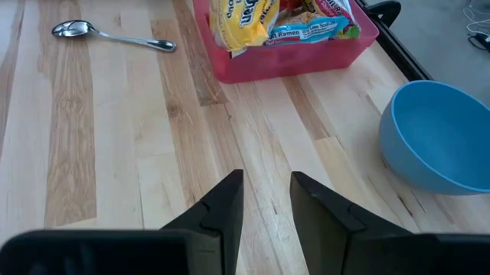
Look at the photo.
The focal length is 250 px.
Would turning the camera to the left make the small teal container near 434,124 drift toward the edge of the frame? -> yes
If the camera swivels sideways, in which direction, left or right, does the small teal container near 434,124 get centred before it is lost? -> right
